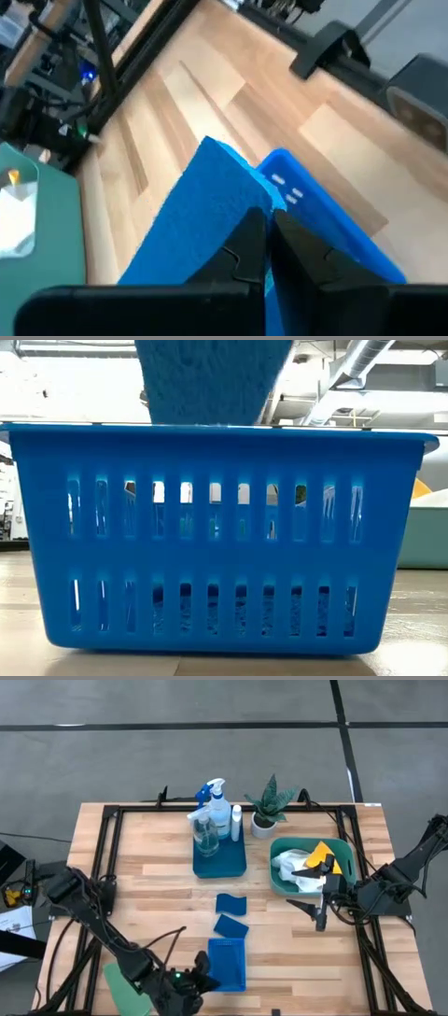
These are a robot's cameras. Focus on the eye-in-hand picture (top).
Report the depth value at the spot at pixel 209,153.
I'd estimate 15 centimeters.
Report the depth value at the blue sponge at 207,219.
I'd estimate 14 centimeters.
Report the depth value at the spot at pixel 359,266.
I'd estimate 6 centimeters.
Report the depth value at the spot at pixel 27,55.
I'd estimate 160 centimeters.
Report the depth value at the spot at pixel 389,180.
I'd estimate 20 centimeters.
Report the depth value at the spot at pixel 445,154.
I'd estimate 18 centimeters.
